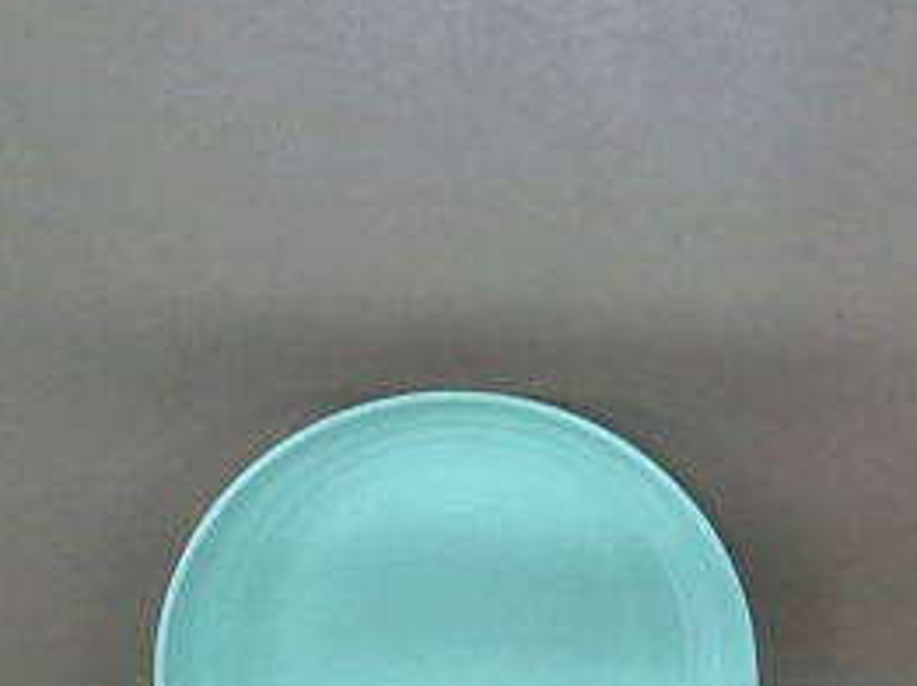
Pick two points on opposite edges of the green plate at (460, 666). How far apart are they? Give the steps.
True size ≈ 19.7 cm
Edges: (155, 677), (754, 677)
Size in the image = 754 − 155 = 599 px
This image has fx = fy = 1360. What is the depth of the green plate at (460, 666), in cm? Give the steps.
Depth = focal length × true size / size in the image = 1360 × 19.7 / 599 = 44.7 cm
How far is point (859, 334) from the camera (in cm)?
45.9
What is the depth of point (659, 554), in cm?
45.9
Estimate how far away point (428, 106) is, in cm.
44.8
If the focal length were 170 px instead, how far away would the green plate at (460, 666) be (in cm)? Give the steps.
Depth = focal length × true size / size in the image = 170 × 19.7 / 599 = 5.6 cm
